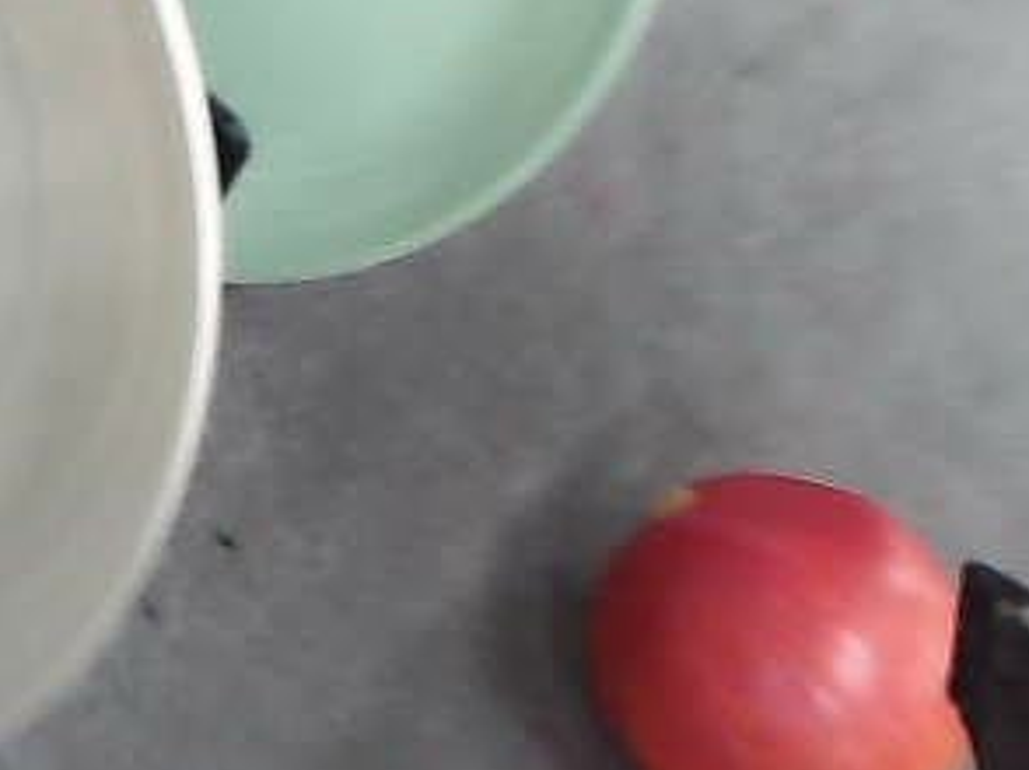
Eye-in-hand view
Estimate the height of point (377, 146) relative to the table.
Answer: 66mm.
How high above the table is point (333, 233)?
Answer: 51mm.
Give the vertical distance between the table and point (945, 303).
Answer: 0mm.
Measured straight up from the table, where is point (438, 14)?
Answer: 91mm.
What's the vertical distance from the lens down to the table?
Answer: 334mm.
